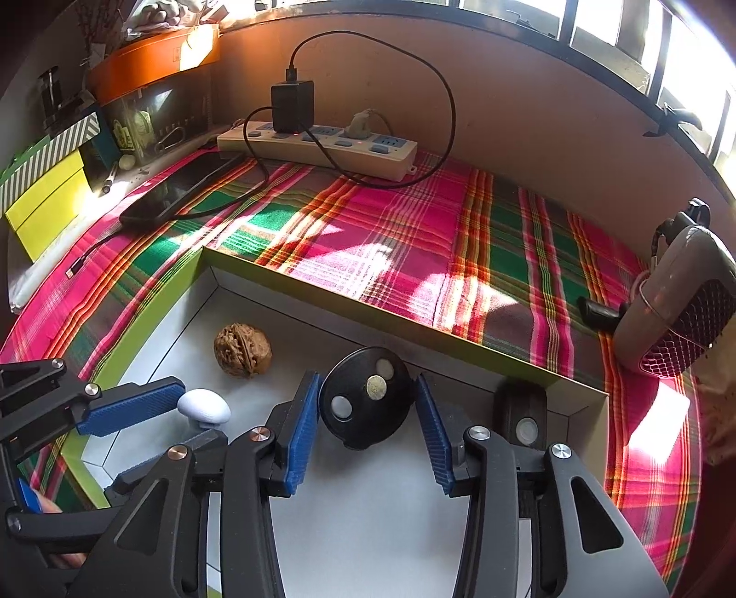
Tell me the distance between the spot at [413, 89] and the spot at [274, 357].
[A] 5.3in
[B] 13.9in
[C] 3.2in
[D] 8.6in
[B]
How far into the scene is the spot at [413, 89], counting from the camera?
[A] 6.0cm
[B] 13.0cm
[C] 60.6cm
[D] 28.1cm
[D]
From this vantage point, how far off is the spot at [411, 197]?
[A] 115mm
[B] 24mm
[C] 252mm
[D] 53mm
[C]
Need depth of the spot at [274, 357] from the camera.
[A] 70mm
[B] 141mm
[B]
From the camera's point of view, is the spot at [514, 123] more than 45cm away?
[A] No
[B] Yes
[A]
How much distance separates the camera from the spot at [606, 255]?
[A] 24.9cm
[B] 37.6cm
[A]
